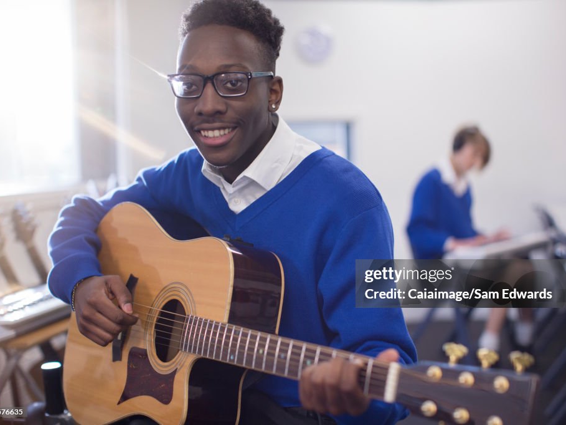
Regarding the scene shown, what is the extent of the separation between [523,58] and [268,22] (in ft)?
7.23

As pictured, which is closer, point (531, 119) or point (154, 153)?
point (154, 153)

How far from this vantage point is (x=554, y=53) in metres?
2.19

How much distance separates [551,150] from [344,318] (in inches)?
62.2

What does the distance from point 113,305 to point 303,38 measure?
2126 millimetres

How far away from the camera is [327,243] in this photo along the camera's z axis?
993mm

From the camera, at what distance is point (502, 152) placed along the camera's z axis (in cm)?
308

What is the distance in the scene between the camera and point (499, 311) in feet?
8.90

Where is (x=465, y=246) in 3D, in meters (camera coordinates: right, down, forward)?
(0.90, 0.17, 2.45)

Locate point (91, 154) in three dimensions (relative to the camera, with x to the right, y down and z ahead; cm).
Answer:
(-80, -24, 211)

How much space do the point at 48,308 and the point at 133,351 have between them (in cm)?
69

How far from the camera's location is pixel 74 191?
196 centimetres

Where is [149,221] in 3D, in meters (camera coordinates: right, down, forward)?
(-0.32, 0.02, 1.21)

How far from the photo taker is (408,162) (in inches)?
120

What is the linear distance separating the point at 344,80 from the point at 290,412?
2.49 meters

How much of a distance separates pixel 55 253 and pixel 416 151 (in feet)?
8.09

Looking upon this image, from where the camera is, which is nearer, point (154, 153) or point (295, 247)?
point (295, 247)

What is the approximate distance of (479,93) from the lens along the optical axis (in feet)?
10.6

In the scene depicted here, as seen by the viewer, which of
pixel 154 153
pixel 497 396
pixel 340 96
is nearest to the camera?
pixel 497 396

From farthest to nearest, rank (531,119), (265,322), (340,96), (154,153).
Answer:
(340,96) > (531,119) > (154,153) > (265,322)

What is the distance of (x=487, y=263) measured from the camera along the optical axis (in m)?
2.19

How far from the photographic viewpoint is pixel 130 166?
202 cm

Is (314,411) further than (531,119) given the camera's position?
No
